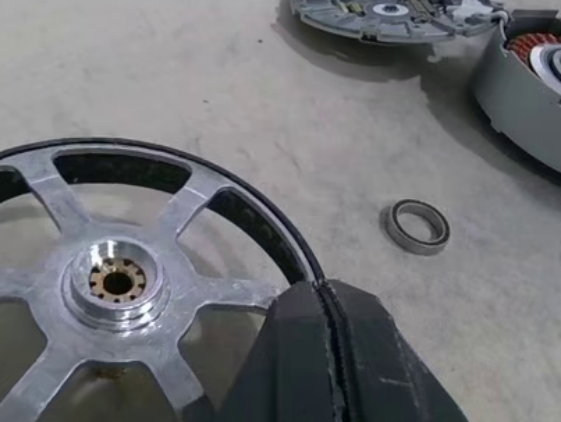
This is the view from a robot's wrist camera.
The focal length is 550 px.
The range from the camera to the spot at <404, 254> is 159mm.
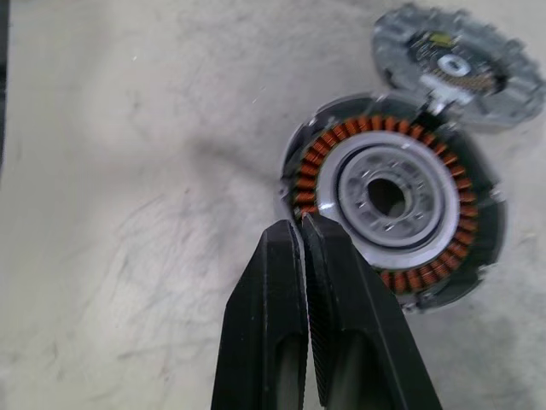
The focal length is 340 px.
The range from the camera to the spot at <488, 39> is 187mm.
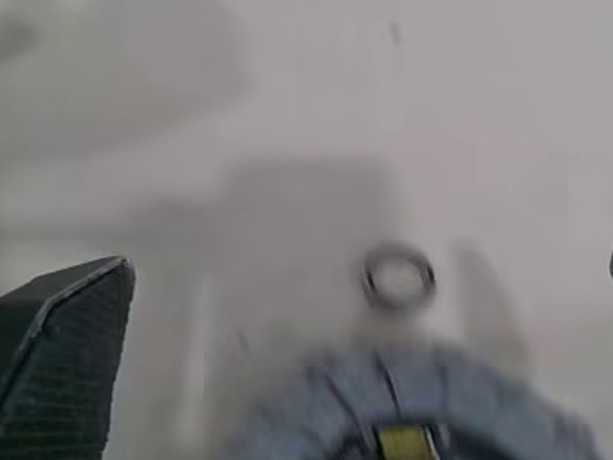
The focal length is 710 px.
The range from the camera to the spot at <433, 363> is 156mm.
